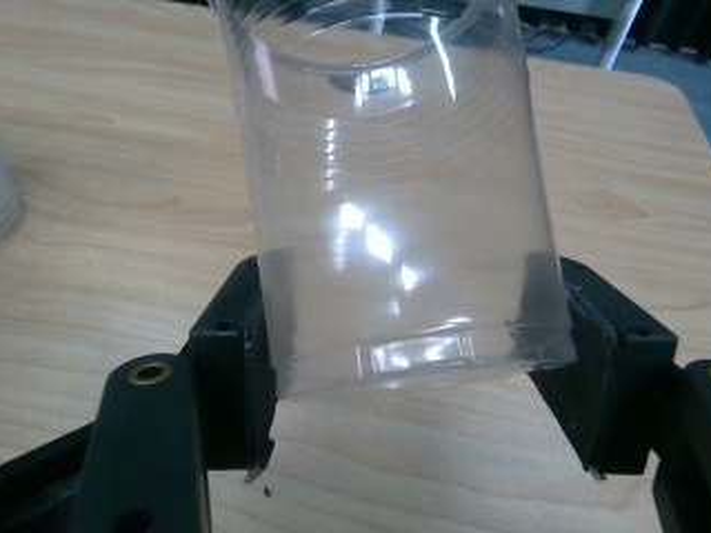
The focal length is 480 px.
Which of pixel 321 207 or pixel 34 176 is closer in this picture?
pixel 321 207

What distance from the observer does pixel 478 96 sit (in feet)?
0.262

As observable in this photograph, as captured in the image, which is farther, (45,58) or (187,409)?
(45,58)

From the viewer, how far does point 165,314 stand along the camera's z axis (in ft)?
0.686

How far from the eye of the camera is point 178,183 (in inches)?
10.52

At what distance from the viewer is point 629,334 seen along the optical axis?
73 millimetres

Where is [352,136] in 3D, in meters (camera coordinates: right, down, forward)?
(-0.001, -0.021, 0.078)

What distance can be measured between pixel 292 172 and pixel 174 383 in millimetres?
38

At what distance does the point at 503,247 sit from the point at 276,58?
5.0 cm

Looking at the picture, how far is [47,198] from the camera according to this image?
9.93 inches

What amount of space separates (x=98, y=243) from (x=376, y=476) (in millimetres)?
170

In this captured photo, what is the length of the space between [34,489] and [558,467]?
16.7cm

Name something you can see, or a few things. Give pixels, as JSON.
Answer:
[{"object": "single clear plastic cup", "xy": [401, 200]}]

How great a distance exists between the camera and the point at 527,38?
182.2cm

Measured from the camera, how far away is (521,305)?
78 millimetres

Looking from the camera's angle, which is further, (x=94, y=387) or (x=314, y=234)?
(x=94, y=387)

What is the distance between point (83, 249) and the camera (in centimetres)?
23.0

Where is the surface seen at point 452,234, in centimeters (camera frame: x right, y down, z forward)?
(1.5, -0.5, 7.7)
